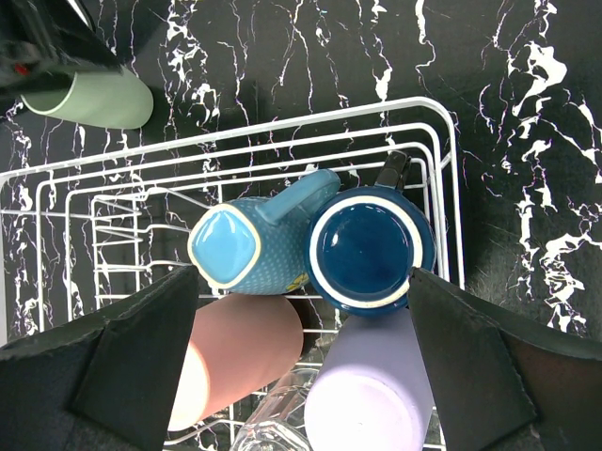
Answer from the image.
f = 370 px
If a spotlight sweeping sideways lit the dark blue cup at column 369, row 234 first and then the glossy teal ceramic cup at column 245, row 243, which way was it moving, right or left?
A) left
B) right
Answer: A)
If the gripper moved right, as seen from its wrist camera, would that carry it toward the dark blue cup at column 369, row 234?
A) yes
B) no
Answer: A)
If the rule is 'grab the glossy teal ceramic cup at column 245, row 243 unless it is closer to the camera than the pale green cup at column 101, row 99', should the glossy teal ceramic cup at column 245, row 243 be grabbed?
A) no
B) yes
Answer: A)
Which side of the pale green cup at column 101, row 99, left or right from the camera's view, is nearer to the pink cup at column 245, row 343 for a hand to reach in?
A) right
B) left
Answer: A)
Would the pale green cup at column 101, row 99 have a bigger row number than the glossy teal ceramic cup at column 245, row 243 in an image array where row 0 is the top?
A) yes
B) no
Answer: B)
So that the arms' paths don't cross, which object should the right-hand arm in the image handle, the glossy teal ceramic cup at column 245, row 243 or the pale green cup at column 101, row 99?
A) the glossy teal ceramic cup
B) the pale green cup
Answer: A)
